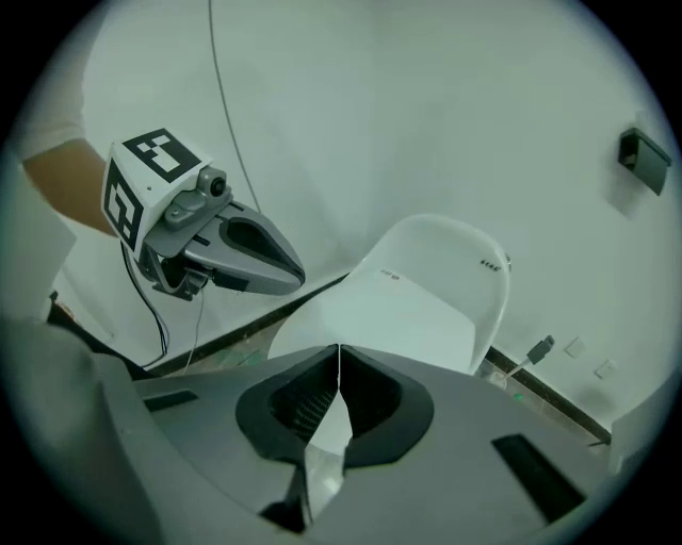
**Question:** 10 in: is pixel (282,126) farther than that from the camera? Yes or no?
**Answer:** Yes

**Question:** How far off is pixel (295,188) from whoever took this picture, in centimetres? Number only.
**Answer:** 60.6

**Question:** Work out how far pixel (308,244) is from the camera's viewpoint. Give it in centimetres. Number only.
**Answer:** 77.4

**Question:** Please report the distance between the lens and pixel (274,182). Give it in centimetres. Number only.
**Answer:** 54.2

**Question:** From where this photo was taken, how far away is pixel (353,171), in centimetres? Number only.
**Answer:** 73.1

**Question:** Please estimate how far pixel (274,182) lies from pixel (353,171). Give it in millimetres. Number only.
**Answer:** 398

